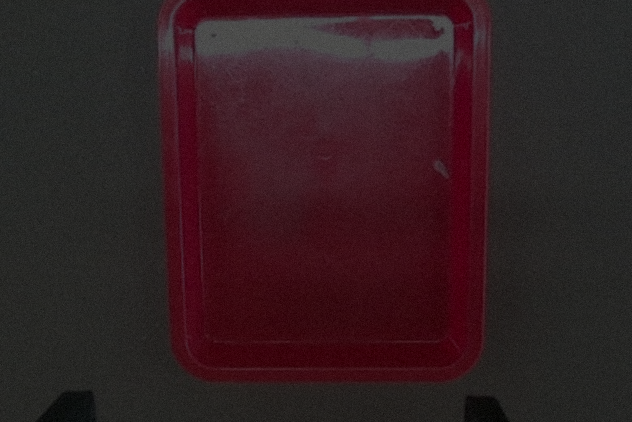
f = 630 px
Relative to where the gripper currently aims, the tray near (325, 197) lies 1 centimeter right and 0 centimeters up.
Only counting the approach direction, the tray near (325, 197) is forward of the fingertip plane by 38 centimeters.
